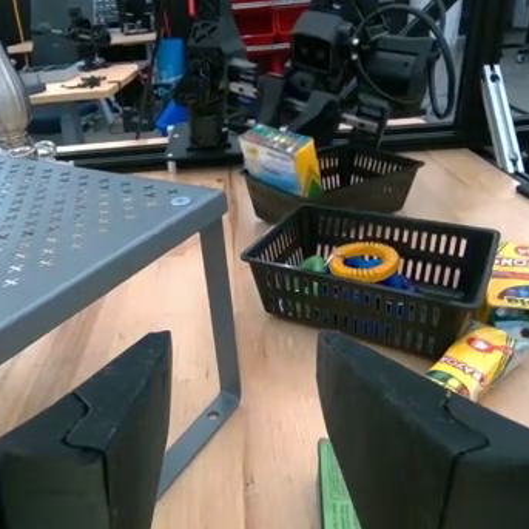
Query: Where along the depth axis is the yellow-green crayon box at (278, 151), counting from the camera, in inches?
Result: About 18.9 inches
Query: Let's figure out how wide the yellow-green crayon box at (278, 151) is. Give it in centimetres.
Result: About 5.4 centimetres
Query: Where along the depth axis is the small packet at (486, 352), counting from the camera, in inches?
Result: About 11.4 inches
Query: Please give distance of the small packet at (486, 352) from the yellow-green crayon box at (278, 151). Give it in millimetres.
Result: About 267 millimetres
